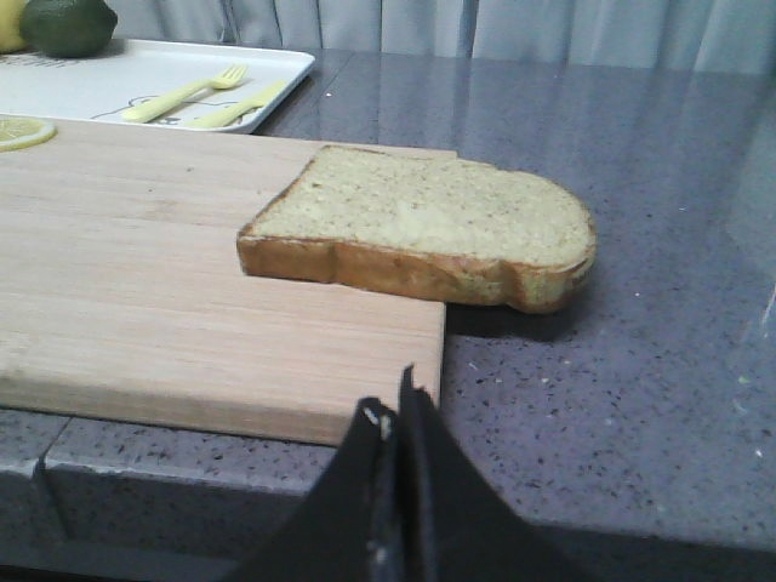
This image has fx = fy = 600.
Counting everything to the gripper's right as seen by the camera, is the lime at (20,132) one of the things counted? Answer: No
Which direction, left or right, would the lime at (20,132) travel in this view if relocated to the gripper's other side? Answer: Right
